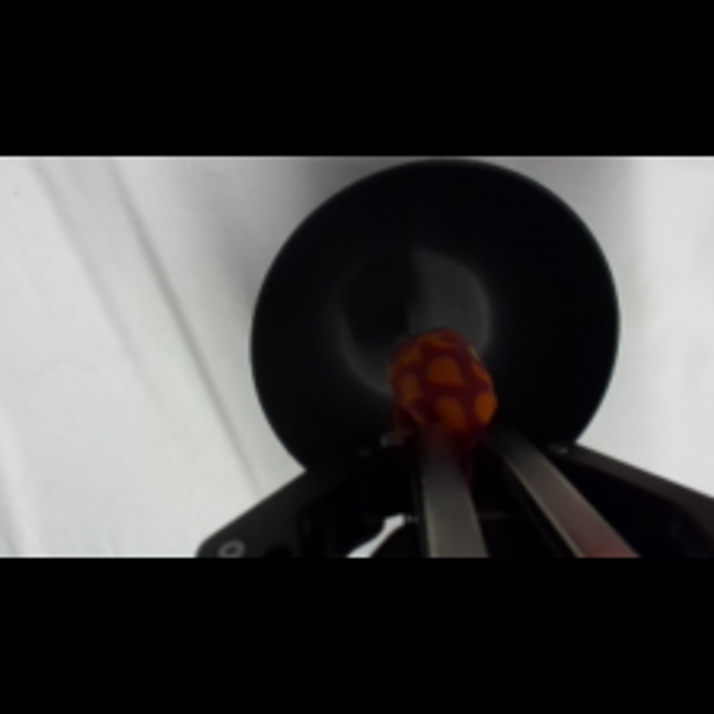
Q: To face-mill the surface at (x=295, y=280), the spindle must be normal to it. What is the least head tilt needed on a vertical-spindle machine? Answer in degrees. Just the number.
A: 70
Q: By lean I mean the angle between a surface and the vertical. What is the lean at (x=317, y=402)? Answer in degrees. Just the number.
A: 26
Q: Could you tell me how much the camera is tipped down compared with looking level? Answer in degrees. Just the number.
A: 74
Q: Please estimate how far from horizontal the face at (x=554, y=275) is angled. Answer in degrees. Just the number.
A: 66
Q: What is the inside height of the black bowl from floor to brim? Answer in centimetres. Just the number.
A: 6.1
